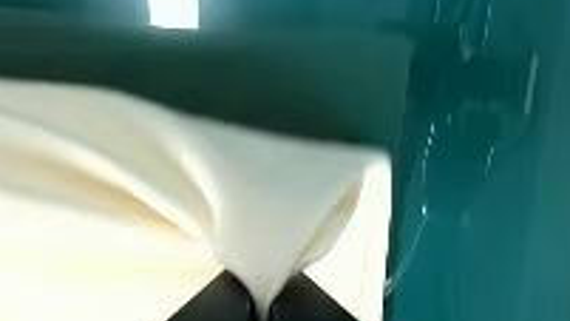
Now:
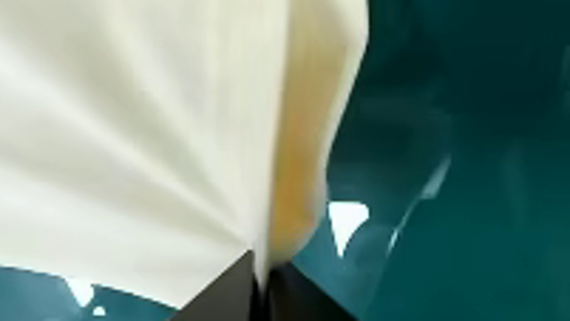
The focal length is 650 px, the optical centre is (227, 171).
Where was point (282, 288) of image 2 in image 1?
on the gripper
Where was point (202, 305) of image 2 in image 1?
on the gripper
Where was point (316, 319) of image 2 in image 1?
on the gripper
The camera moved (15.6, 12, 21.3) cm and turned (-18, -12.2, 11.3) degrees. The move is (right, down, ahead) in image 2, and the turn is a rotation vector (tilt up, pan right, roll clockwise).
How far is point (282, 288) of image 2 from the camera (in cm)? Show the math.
In image 1: it moves with the camera, so can't triangulate
Depth ≈ 13.8 cm
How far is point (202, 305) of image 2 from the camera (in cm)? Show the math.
In image 1: it moves with the camera, so can't triangulate
Depth ≈ 13.2 cm
